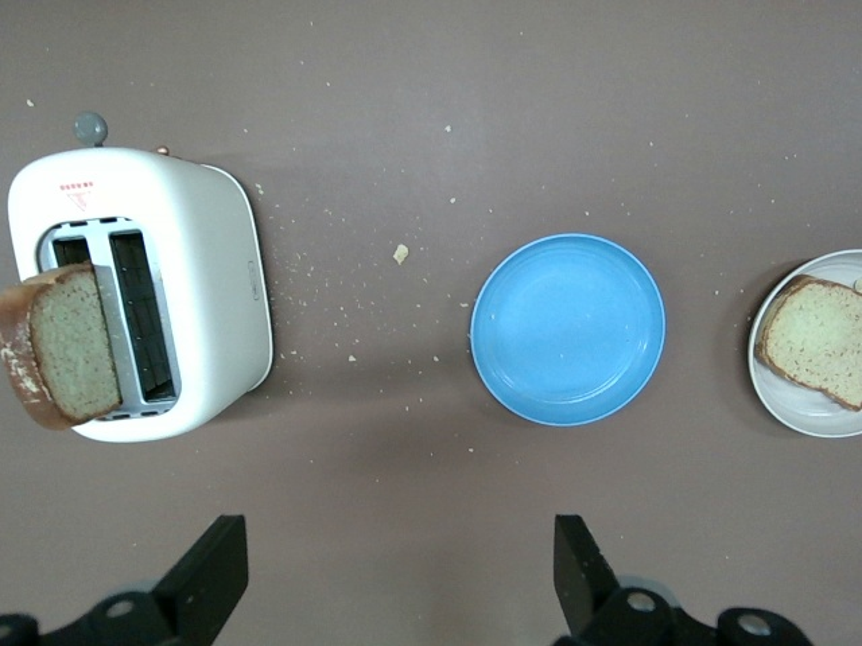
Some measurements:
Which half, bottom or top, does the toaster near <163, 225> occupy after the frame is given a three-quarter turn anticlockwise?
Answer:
top
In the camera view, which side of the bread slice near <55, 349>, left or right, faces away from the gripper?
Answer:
left
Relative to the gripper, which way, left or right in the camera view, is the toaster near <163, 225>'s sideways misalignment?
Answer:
left
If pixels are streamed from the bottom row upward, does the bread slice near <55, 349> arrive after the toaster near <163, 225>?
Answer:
no
